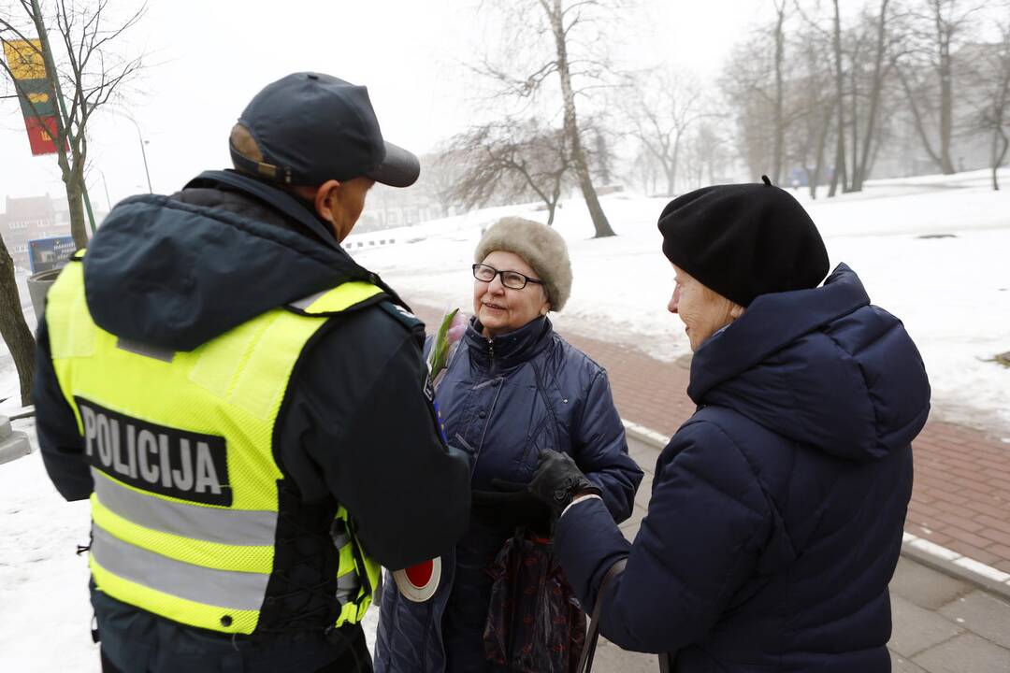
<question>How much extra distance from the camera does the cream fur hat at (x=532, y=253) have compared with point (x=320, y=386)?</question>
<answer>0.903m</answer>
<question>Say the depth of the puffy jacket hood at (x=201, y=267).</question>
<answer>1.081m</answer>
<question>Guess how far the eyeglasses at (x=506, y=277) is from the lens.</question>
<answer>2.011m</answer>
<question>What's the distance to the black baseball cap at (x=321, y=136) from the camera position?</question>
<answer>1.198m</answer>
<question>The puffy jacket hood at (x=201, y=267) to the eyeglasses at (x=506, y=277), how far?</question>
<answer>1.012m</answer>
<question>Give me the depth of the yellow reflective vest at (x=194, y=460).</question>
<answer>1.134m</answer>
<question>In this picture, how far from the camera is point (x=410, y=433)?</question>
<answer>1.160m</answer>
